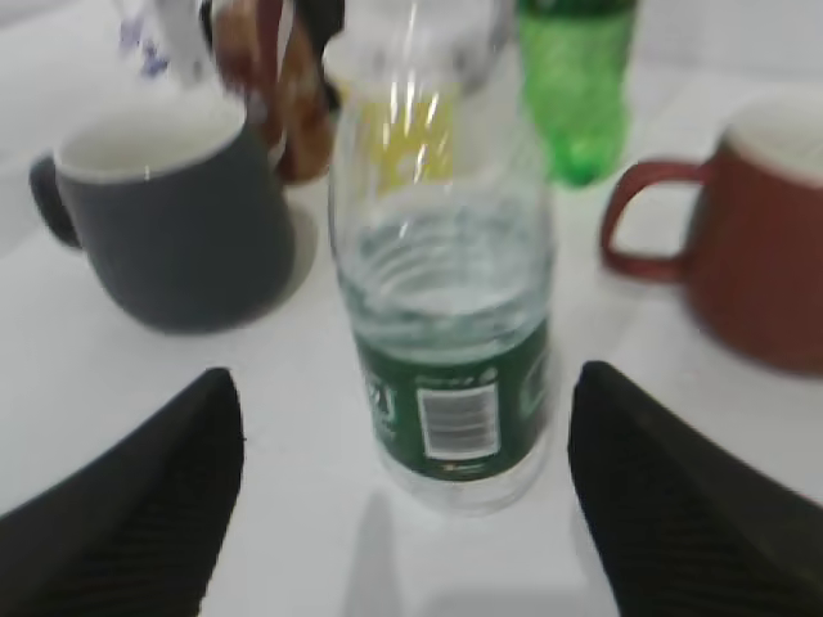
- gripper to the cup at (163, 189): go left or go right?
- left
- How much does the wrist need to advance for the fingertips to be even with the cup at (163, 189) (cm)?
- about 13 cm
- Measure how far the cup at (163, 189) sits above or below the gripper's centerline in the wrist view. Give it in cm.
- 1 cm up
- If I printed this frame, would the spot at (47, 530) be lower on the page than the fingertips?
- yes
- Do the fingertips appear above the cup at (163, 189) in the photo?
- no
